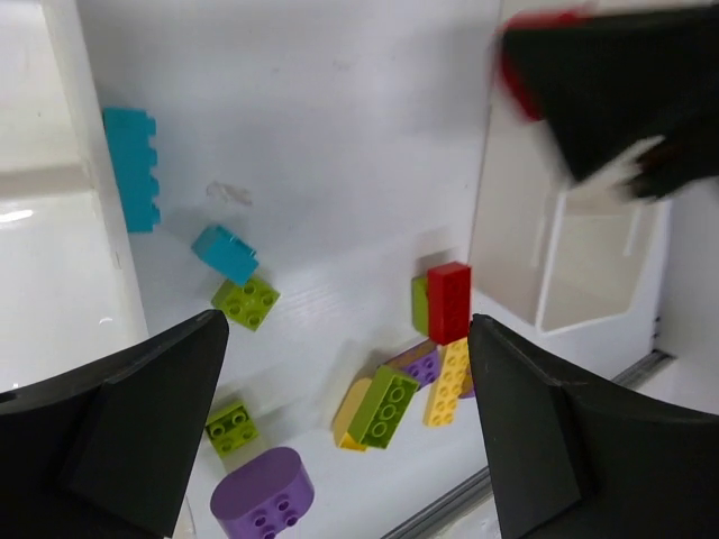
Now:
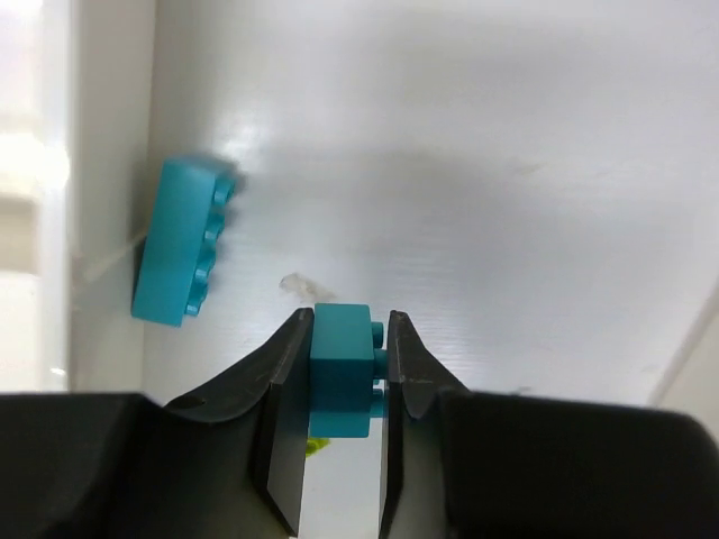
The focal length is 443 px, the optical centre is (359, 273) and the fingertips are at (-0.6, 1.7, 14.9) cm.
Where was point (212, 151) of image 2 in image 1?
[126, 106]
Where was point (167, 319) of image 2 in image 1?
[144, 228]
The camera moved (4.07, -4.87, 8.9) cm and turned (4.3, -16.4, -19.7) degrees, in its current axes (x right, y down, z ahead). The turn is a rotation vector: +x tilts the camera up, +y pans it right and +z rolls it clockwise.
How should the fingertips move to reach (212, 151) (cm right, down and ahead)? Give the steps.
Same point in image 1: (126, 106)
Lens distortion: small
Corrected for the turn = (126, 106) rotated by (-4.3, 16.4, 19.7) degrees = (327, 114)
Parallax in x = 327 - 212 = 115 px
Pixels from centre = 327 - 359 = -32 px
Depth = (focal length * move right - pixels from centre * move ahead) / parallax = (443 * 4.07 - (-32) * 8.9) / 115 = (1803.01 - (-284.8)) / 115 = 2087.81 / 115 = 18.2 cm
Right of the camera = (x - centre x) * depth / focal length = (212 - 359) * 18.2 / 443 = -6.0 cm
Down from the camera = (y - centre y) * depth / focal length = (151 - 273) * 18.2 / 443 = -5.0 cm
From the fingertips = (right, down, depth) - fingertips = (-6.0, -5.0, 18.2) - (-0.6, 1.7, 14.9) = (-5.4, -6.7, 3.3) cm
Would closing now pinch that exact spot? no
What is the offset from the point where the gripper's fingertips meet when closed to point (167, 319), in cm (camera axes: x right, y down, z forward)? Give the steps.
Same point in image 1: (144, 228)
Lens distortion: small
Corrected for the turn = (144, 228) rotated by (-4.3, 16.4, 19.7) degrees = (303, 220)
Parallax in x = 303 - 167 = 136 px
Pixels from centre = 303 - 359 = -56 px
Depth = (focal length * move right - pixels from centre * move ahead) / parallax = (443 * 4.07 - (-56) * 8.9) / 136 = (1803.01 - (-498.4)) / 136 = 2301.41 / 136 = 16.9 cm
Right of the camera = (x - centre x) * depth / focal length = (167 - 359) * 16.9 / 443 = -7.3 cm
Down from the camera = (y - centre y) * depth / focal length = (319 - 273) * 16.9 / 443 = 1.8 cm
From the fingertips = (right, down, depth) - fingertips = (-7.3, 1.8, 16.9) - (-0.6, 1.7, 14.9) = (-6.7, 0.1, 2.0) cm
Would closing now pinch that exact spot? no
